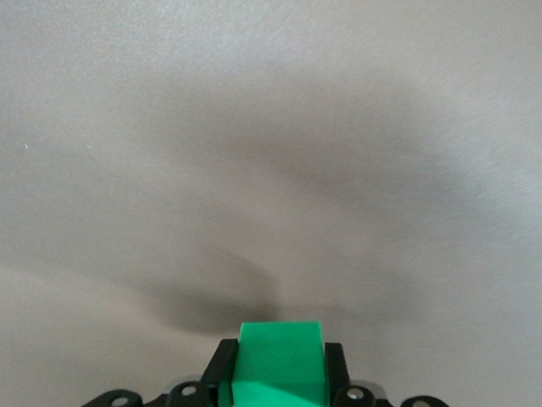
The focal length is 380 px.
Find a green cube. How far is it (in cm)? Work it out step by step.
Position in the image: (280, 378)
Edges: (232, 383), (325, 381)
Span in the image = sqrt((325 - 232)^2 + (383 - 381)^2) = 93 px
Actual span: about 3.3 cm
Depth = focal length * actual span / span in the image = 380 * 3.3 / 93 = 13.5 cm
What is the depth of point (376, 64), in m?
0.145
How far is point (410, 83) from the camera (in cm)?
14.8
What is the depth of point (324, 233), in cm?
17.2
